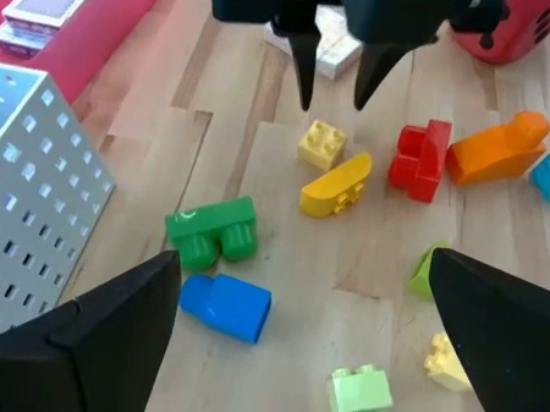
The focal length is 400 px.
> Does a 0.02m opening suffice to grasp the small yellow building brick seen at [320, 148] across its width? (Y/N)
N.
> Measure the green brick seen at [212, 229] for me, longest side.
0.059m.
> What's the distance to the green brick seen at [212, 229] from the camera position?
0.279m.
